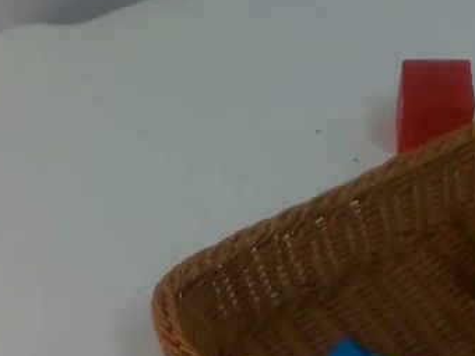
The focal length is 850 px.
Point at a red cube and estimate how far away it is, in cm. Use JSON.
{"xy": [436, 98], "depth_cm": 58.7}
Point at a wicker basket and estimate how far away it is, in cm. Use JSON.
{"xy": [373, 264], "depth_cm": 54.3}
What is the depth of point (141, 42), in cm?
73.4
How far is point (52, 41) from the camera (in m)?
0.743
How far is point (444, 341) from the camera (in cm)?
50.6
